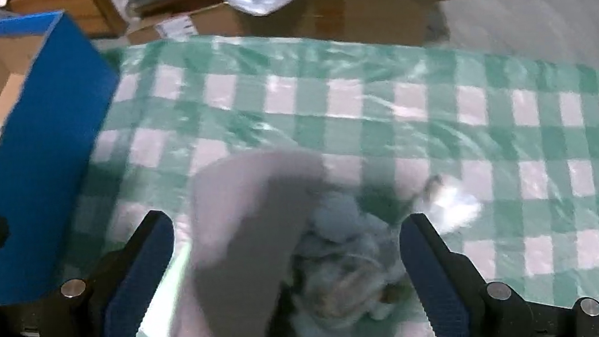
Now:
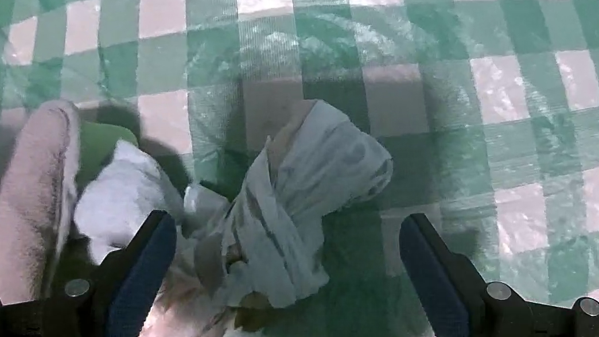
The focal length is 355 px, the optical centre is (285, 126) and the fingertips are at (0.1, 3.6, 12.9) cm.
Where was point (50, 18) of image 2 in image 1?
[250, 80]
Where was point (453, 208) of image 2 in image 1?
[501, 243]
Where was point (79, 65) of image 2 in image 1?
[279, 123]
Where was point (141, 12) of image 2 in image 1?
[329, 99]
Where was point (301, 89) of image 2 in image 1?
[427, 167]
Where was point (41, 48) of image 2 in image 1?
[241, 101]
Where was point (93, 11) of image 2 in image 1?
[290, 87]
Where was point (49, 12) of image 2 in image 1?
[249, 76]
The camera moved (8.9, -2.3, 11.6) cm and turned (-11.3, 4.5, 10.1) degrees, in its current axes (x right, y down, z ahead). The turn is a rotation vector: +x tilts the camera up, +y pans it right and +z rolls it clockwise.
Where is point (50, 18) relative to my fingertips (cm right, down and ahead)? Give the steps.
In image 1: (250, 80)
Lens distortion: too large to triangulate
Depth by eye ~ 19.3 cm
Right of the camera ~ -15.9 cm
Down from the camera ~ -7.3 cm
From the fingertips = (right, down, depth) - fingertips = (-15.9, -7.3, 19.3) - (0.1, 3.6, 12.9) = (-16.0, -10.9, 6.4) cm
Between the fingers? no
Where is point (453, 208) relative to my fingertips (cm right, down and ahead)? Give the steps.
In image 1: (501, 243)
Lens distortion: too large to triangulate
Depth by eye ~ 15.2 cm
Right of the camera ~ 8.0 cm
Down from the camera ~ 3.9 cm
From the fingertips = (right, down, depth) - fingertips = (8.0, 3.9, 15.2) - (0.1, 3.6, 12.9) = (7.9, 0.3, 2.3) cm
Between the fingers? no
